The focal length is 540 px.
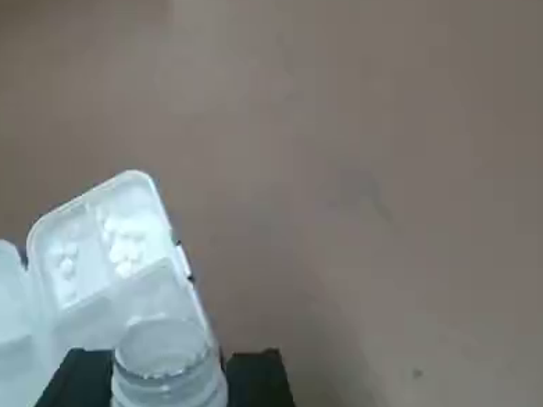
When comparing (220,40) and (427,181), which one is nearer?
(427,181)

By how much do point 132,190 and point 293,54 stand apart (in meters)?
0.12

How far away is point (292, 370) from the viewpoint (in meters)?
0.24

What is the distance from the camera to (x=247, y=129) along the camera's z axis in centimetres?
29.3

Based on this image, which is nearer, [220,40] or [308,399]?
[308,399]

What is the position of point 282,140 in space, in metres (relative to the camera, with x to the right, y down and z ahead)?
(0.005, -0.033, 0.288)

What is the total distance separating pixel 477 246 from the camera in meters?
0.26

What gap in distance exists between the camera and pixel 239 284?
0.26 metres

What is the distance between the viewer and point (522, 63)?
0.962 ft

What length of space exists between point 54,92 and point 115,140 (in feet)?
0.19

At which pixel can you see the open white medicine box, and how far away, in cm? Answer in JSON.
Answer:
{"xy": [2, 307], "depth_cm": 24.9}

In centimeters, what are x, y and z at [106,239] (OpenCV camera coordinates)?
(-8.1, 1.8, 25.7)

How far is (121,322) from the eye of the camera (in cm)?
23.4

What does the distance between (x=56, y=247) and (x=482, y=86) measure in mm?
233

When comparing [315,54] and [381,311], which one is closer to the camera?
[381,311]

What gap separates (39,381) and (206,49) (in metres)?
0.20

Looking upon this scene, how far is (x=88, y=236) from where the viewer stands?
25.9cm

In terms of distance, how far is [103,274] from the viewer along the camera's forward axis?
0.25 m
